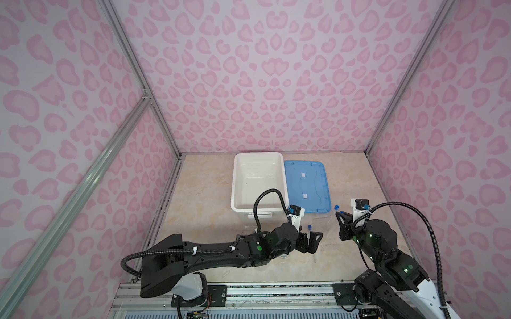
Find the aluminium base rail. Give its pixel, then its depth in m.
(300, 300), 0.738 m
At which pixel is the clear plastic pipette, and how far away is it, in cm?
(223, 275), 80.3 cm
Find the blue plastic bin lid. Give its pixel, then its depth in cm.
(307, 188), 106.3 cm
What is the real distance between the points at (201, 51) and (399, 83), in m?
0.91
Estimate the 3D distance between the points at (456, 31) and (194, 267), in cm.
112.0
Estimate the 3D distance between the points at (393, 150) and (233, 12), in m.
0.98
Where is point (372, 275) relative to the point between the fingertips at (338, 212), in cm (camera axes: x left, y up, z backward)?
-8.8, -19.4, 6.9
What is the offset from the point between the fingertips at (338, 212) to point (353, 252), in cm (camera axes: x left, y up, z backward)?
-11.2, -19.6, -11.8
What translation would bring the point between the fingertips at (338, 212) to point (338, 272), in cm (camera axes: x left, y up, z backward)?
-2.7, -25.5, -6.9
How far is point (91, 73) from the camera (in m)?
0.66
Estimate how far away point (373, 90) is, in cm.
96.6
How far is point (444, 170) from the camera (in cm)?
76.5
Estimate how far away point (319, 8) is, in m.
0.74
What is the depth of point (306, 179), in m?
1.09
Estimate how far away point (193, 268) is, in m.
0.45
